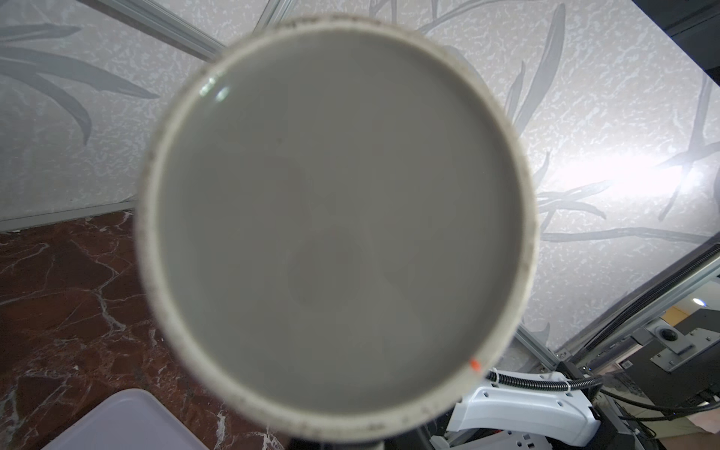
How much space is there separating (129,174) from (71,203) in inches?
4.28

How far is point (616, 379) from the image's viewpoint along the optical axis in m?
0.598

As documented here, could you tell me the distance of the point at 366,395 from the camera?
7.2 centimetres

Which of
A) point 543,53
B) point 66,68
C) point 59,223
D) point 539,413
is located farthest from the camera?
point 543,53

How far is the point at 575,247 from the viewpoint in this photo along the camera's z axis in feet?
1.899

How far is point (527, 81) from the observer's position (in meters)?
0.528

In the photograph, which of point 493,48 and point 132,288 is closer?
point 132,288

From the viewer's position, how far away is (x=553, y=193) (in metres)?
0.564

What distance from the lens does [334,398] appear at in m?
0.088

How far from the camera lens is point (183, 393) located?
402mm

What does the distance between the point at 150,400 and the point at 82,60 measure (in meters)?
0.479

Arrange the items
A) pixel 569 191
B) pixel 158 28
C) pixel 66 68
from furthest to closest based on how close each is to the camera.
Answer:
pixel 569 191
pixel 158 28
pixel 66 68

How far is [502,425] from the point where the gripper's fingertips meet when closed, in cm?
33.6

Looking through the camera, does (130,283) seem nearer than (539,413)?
No

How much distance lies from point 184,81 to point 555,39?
2.503ft

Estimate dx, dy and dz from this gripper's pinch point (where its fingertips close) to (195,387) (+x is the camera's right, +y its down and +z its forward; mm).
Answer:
(-270, 202, 324)

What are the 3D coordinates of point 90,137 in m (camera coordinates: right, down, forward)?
(-0.482, -0.145, 0.453)

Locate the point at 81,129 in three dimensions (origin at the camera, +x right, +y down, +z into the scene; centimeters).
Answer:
(-47.7, -15.3, 43.4)

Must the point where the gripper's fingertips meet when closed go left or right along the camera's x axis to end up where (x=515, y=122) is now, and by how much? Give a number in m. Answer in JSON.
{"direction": "right", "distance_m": 0.343}

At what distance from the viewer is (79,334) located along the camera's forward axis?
371 mm

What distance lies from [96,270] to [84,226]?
0.104m

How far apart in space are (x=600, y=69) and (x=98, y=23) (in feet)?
2.838

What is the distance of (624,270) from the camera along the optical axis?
569 millimetres

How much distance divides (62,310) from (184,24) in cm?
47.1

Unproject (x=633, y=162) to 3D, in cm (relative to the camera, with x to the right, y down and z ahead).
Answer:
(56.8, -12.0, 52.1)

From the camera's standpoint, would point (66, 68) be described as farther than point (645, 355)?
No

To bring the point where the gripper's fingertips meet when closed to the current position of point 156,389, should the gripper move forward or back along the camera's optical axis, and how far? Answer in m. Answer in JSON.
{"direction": "forward", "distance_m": 0.290}
